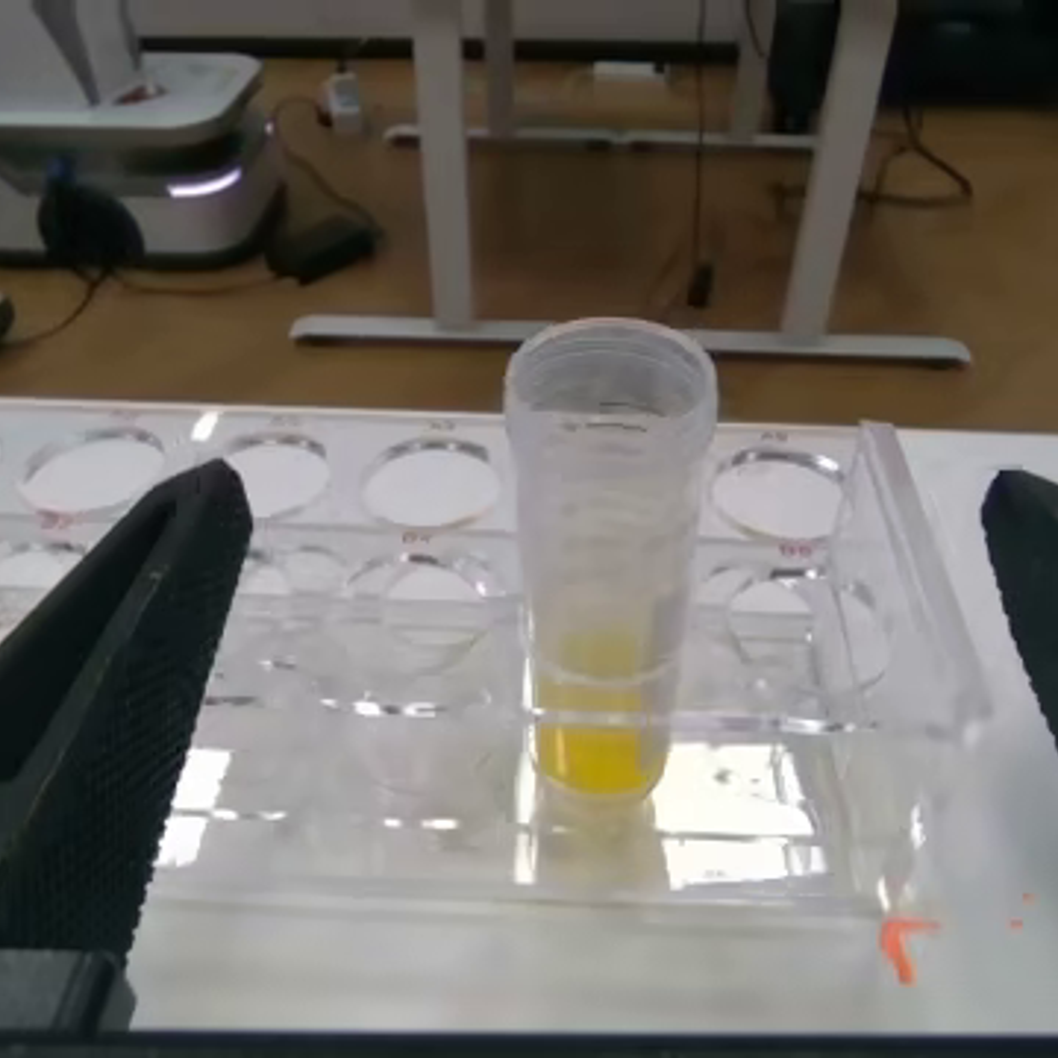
Q1. Let me know whether the yellow tube exceeds 0.04 m in width.
A1. no

